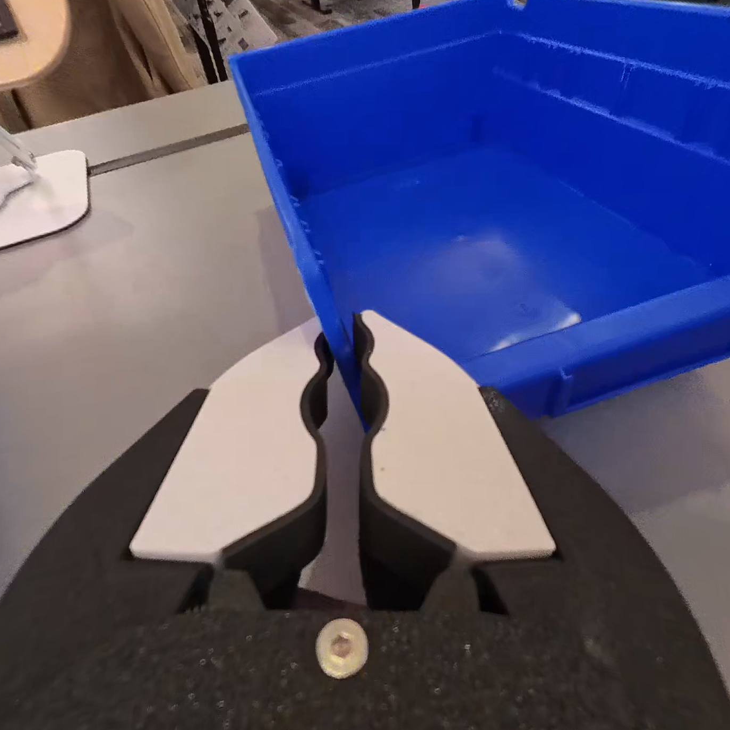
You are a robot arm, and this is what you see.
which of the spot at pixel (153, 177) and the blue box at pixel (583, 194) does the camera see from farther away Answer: The spot at pixel (153, 177)
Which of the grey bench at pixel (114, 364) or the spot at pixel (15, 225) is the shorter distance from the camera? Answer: The grey bench at pixel (114, 364)
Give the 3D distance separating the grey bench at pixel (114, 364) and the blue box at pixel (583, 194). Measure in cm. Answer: 31.7 cm
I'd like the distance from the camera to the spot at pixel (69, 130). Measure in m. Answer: 0.483 m
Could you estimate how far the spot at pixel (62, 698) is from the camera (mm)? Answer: 45 mm
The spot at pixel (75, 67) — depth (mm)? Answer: 1319 mm
